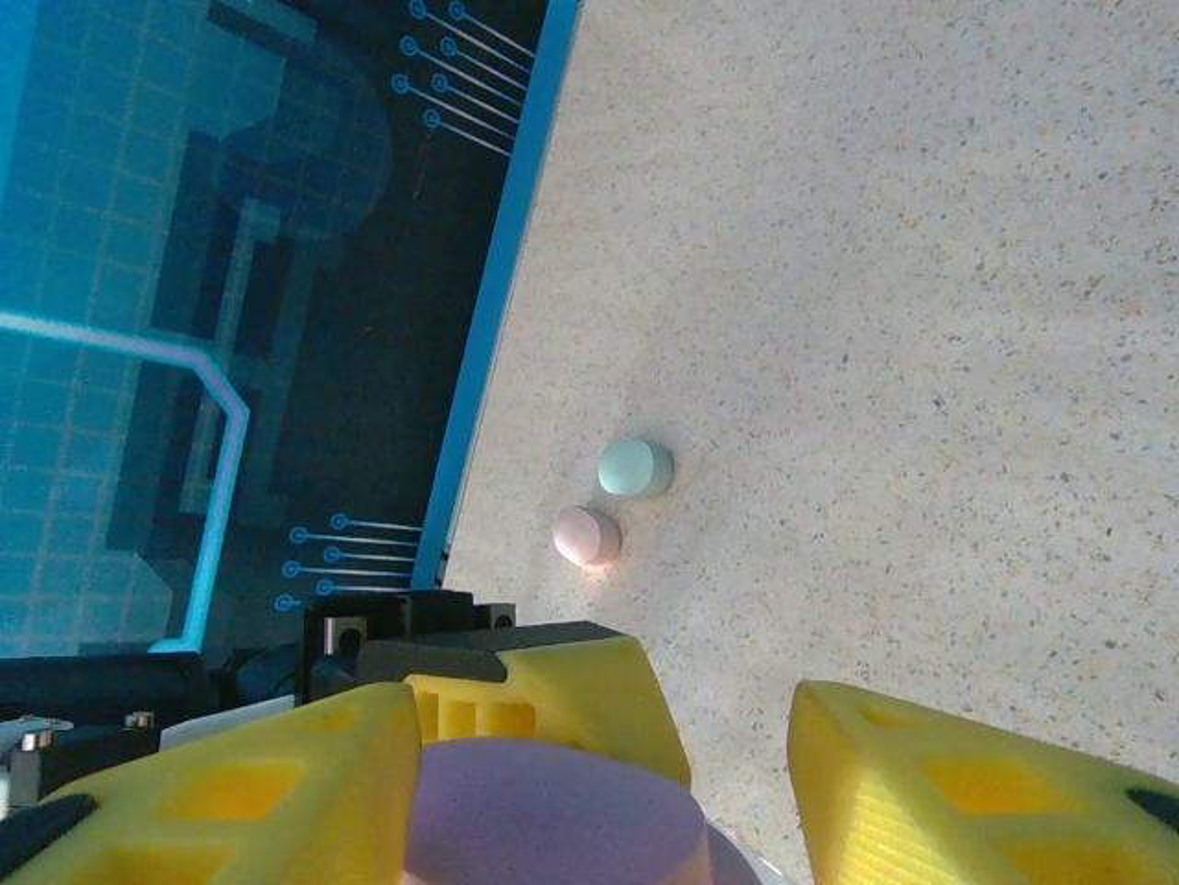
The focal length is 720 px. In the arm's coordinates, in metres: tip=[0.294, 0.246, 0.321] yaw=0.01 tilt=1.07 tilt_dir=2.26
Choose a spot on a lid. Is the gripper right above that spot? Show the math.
Lid: pixel (553, 812)
Spot straight below the gripper: right of the picture
Gap right in the picture ≈ -0.009 m
Gap up in the picture ≈ -0.013 m
Picture right, in the arm's axes = (cos(yaw), sin(yaw)) = (cos(0.01), sin(0.01)) = (1.000, 0.010)
Picture up, in the arm's axes = (-sin(yaw), cos(yaw)) = (-0.010, 1.000)
Move = gap right · picture right + gap up · picture up = -0.009 · (1.000, 0.010) + (-0.013) · (-0.010, 1.000) = (-0.009, -0.013) m
New position = tip + move = (0.294, 0.246) + (-0.009, -0.013) = (0.285, 0.233) m
Distance to move = √((-0.009)² + (-0.013)²) = 0.016 m
Lined up (within 0.02 m)? 0.016 < 0.02, so yes
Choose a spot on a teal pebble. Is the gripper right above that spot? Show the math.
Teal pebble: pixel (636, 467)
Spot straight below the gripper: right of the picture
Gap right in the picture ≈ -0.282 m
Gap up in the picture ≈ 0.143 m
Picture right, in the arm's axes = (cos(yaw), sin(yaw)) = (cos(0.01), sin(0.01)) = (1.000, 0.010)
Picture up, in the arm's axes = (-sin(yaw), cos(yaw)) = (-0.010, 1.000)
Move = gap right · picture right + gap up · picture up = -0.282 · (1.000, 0.010) + 0.143 · (-0.010, 1.000) = (-0.283, 0.140) m
New position = tip + move = (0.294, 0.246) + (-0.283, 0.140) = (0.011, 0.386) m
Distance to move = √((-0.283)² + 0.140²) = 0.316 m
Lined up (within 0.02 m)? 0.316 ≥ 0.02, so no
